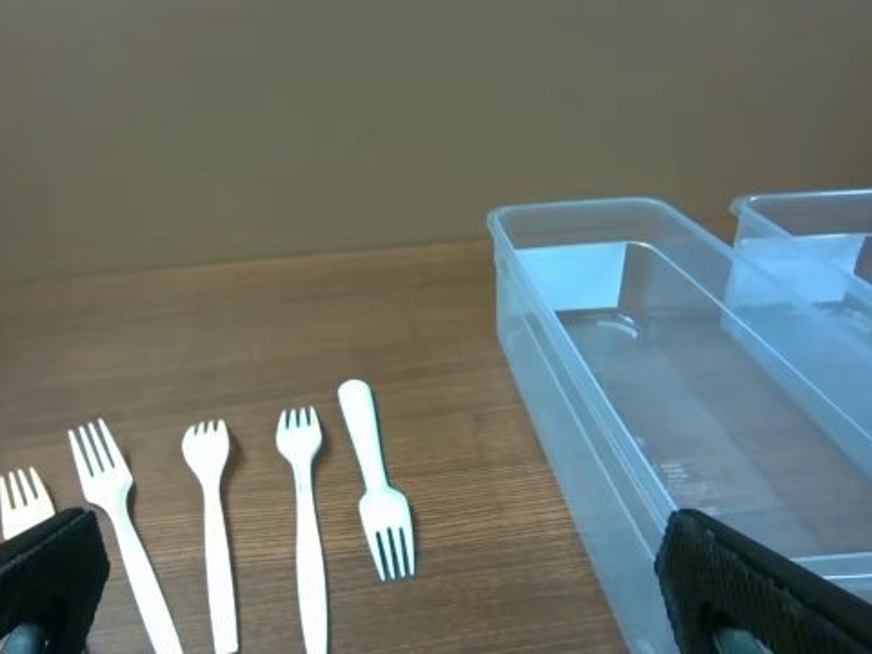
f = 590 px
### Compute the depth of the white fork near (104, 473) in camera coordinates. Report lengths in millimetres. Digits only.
357

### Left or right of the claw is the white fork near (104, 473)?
left

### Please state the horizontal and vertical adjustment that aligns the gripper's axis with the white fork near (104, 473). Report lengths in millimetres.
left: 171, then down: 163

